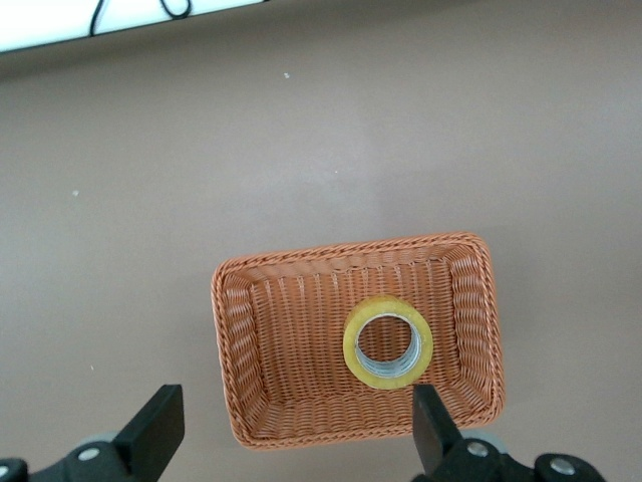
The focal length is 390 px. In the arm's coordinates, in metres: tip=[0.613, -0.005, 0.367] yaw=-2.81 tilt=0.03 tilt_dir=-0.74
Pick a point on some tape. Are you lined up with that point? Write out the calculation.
Tape: at (395, 374)
Going straight down, the gripper lands at: (321, 275)
Gap right in the image ≈ 0.091 m
Gap up in the image ≈ -0.119 m
Image right, in the arm's axes = (cos(yaw), sin(yaw)) = (cos(-2.81), sin(-2.81)) = (-0.946, -0.326)
Image up, in the arm's axes = (-sin(yaw), cos(yaw)) = (0.326, -0.946)
Move = gap right * image right + gap up * image up = 0.091 * (-0.946, -0.326) + (-0.119) * (0.326, -0.946) = (-0.125, 0.083) m
Goal = tip + move = (0.613, -0.005) + (-0.125, 0.083) = (0.488, 0.078) m
Length of the move = sqrt((-0.125)^2 + 0.083^2) = 0.150 m
Lined up (within 0.02 m)? 0.150 >= 0.02, so no
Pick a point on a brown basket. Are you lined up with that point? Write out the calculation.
Brown basket: at (284, 303)
Going straight down, the gripper lands at: (321, 275)
Gap right in the image ≈ -0.052 m
Gap up in the image ≈ -0.038 m
Image right, in the arm's axes = (cos(yaw), sin(yaw)) = (cos(-2.81), sin(-2.81)) = (-0.946, -0.326)
Image up, in the arm's axes = (-sin(yaw), cos(yaw)) = (0.326, -0.946)
Move = gap right * image right + gap up * image up = -0.052 * (-0.946, -0.326) + (-0.038) * (0.326, -0.946) = (0.037, 0.053) m
Goal = tip + move = (0.613, -0.005) + (0.037, 0.053) = (0.650, 0.048) m
Length of the move = sqrt(0.037^2 + 0.053^2) = 0.065 m
Lined up (within 0.02 m)? 0.065 >= 0.02, so no
